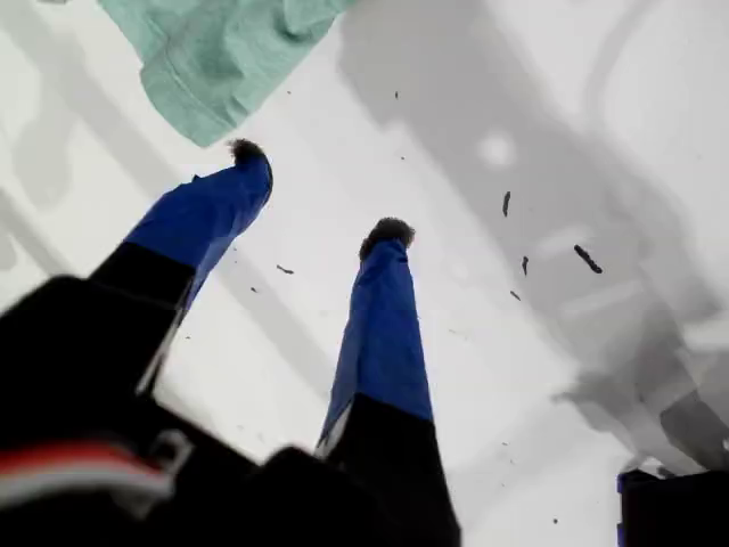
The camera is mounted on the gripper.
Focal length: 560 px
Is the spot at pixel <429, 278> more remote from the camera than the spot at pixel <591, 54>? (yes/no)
yes
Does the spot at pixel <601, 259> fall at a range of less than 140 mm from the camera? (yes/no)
no
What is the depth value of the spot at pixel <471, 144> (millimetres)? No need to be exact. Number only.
202
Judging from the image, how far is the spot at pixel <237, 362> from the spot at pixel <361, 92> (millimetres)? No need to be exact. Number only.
188
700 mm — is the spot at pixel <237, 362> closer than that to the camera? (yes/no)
yes
